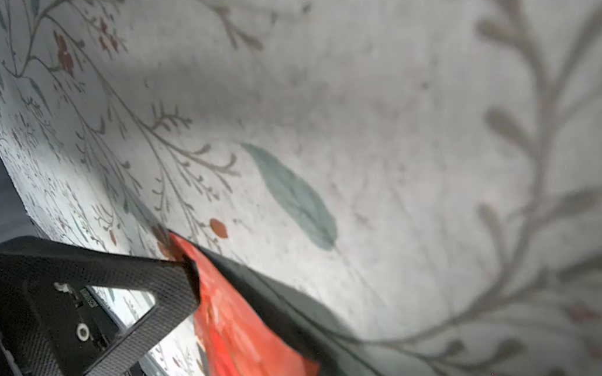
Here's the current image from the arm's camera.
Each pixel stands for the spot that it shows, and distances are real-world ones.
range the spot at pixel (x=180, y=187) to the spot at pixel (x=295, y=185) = 5.1 cm
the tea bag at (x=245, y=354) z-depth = 10.0 cm
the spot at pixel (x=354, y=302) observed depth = 7.2 cm
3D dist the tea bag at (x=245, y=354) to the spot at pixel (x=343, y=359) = 3.1 cm
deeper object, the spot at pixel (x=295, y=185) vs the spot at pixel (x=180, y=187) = the spot at pixel (x=180, y=187)
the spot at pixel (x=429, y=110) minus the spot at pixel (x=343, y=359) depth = -3.3 cm
